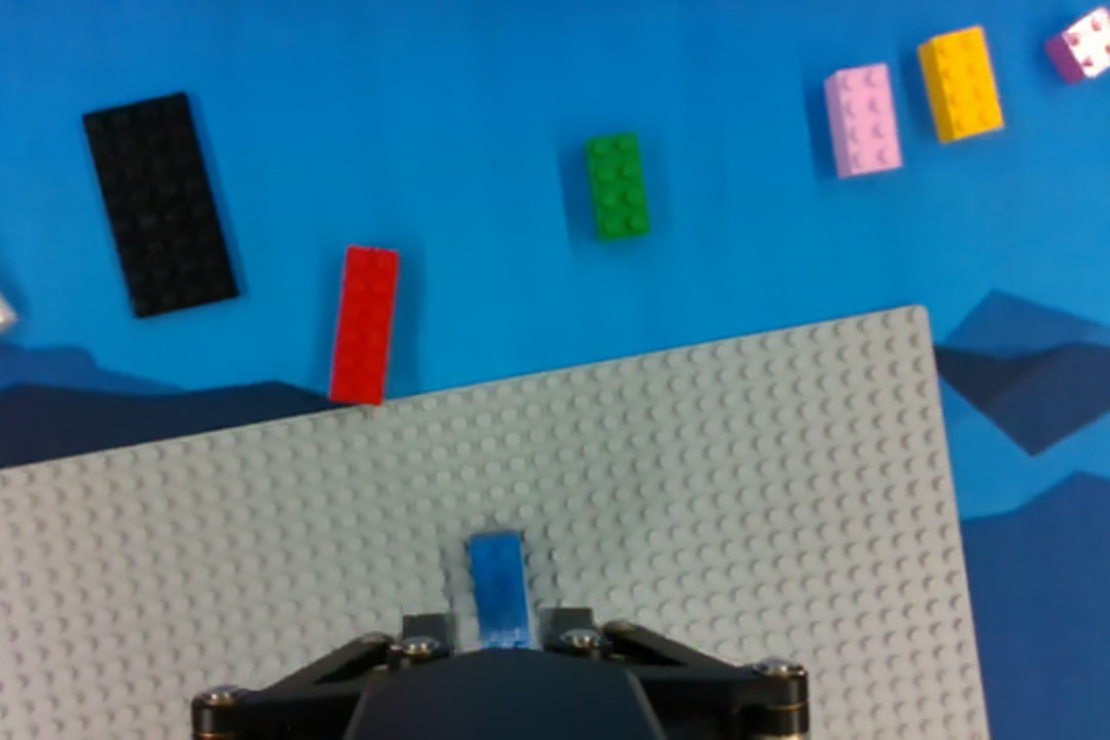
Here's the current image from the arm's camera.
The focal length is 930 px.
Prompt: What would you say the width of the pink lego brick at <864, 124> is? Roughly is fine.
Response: 2 centimetres.

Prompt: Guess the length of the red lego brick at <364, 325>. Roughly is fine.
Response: 5 centimetres.

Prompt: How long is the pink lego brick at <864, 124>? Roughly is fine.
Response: 3 centimetres.

